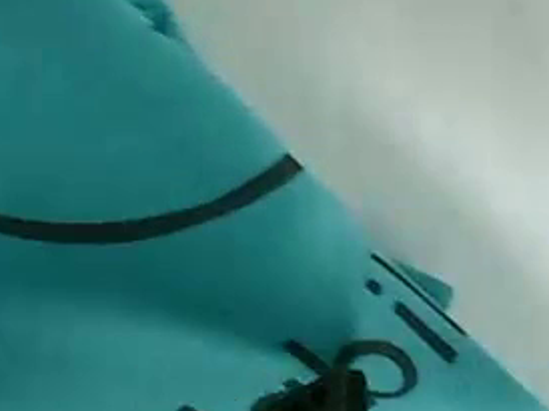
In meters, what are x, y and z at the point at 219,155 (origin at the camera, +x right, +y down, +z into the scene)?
(-0.008, -0.008, 0.145)

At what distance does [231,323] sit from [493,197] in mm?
49

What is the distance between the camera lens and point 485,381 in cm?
14.7

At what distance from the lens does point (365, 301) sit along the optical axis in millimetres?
147

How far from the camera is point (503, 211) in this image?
15.2 cm

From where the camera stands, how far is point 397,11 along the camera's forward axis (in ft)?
0.483

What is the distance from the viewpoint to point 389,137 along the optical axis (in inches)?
5.94

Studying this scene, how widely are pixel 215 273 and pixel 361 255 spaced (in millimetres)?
24

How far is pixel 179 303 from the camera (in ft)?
0.485

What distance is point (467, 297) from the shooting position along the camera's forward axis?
0.511 ft

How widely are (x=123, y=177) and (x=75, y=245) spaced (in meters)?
0.013

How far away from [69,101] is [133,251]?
0.080ft

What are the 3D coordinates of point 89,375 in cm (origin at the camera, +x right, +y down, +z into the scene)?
(-3.0, 2.8, 15.1)

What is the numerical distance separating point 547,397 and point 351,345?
41 millimetres

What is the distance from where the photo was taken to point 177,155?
0.145 metres

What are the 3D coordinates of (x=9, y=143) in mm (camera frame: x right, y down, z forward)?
(-39, -9, 145)

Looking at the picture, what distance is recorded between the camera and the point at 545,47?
0.147 metres

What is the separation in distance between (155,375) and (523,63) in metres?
0.079
